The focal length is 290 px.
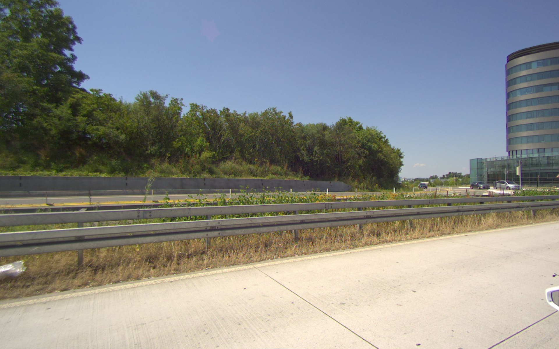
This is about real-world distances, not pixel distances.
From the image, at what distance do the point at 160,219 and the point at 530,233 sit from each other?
9764 millimetres

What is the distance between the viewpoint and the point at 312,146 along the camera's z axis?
28839 millimetres

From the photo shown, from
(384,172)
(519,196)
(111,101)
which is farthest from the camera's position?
(384,172)

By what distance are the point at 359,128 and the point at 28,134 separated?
113 ft

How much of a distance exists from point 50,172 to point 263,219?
16.4m

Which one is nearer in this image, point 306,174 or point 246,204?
point 246,204

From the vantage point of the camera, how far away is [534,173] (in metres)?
68.3

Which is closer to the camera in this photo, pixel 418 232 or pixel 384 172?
pixel 418 232

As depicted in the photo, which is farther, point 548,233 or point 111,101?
point 111,101

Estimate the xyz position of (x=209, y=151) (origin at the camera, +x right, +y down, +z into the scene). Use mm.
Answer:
(-5973, -2008, 23719)

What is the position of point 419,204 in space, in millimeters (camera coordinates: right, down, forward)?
(4277, 845, 8912)

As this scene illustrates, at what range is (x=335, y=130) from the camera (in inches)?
1312

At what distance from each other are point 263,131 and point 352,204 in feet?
72.3

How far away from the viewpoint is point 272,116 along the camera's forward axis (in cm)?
2716

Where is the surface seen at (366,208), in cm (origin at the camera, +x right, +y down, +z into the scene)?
(218, 79, 732)

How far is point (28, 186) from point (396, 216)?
1839 centimetres

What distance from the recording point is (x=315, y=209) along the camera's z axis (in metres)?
7.75

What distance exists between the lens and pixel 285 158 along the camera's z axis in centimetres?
2883

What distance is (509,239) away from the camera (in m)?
7.01

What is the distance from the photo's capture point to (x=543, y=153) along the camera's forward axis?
3037 inches

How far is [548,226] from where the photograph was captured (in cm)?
914

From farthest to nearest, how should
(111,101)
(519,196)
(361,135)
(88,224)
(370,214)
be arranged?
1. (361,135)
2. (111,101)
3. (519,196)
4. (370,214)
5. (88,224)

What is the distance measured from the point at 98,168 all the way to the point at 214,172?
7.50m
